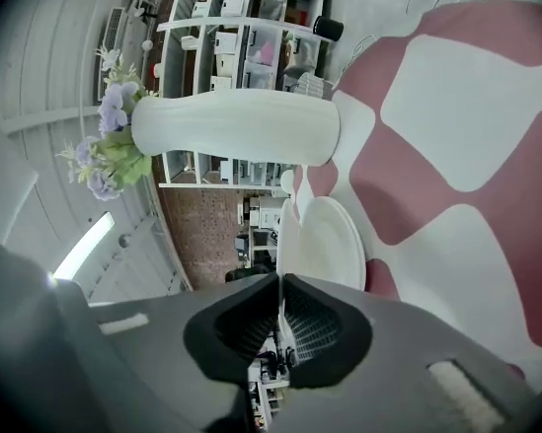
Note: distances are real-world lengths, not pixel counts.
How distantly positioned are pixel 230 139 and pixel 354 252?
6.34 inches

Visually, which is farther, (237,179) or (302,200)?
(237,179)

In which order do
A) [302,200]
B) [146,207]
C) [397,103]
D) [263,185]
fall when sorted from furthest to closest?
1. [146,207]
2. [263,185]
3. [302,200]
4. [397,103]

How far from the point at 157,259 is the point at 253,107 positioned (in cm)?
396.6

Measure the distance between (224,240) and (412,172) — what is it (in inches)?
131.04

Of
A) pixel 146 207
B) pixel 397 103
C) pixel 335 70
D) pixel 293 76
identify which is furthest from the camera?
pixel 146 207

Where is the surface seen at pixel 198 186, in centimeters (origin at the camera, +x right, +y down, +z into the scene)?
(-92.8, -36.6, 181.0)

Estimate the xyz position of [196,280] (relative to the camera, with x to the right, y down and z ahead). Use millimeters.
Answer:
(-2085, 1821, 3907)

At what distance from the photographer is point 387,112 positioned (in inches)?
2.89

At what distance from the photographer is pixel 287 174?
5.142ft

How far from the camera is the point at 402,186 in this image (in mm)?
74

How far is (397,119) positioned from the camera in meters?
0.067

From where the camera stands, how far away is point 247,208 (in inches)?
98.23

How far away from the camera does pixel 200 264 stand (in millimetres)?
3545

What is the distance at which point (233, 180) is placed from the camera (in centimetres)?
193.4

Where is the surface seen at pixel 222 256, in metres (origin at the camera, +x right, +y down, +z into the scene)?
(-1.138, 0.958, 3.441)

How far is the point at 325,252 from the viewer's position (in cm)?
17.5

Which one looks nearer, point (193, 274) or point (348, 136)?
point (348, 136)

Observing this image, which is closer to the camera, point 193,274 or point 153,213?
point 153,213

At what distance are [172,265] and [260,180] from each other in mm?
3540

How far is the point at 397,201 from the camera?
7.9 centimetres

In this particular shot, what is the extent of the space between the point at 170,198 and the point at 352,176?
3.116 metres

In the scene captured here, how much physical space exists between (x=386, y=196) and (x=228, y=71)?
1897mm
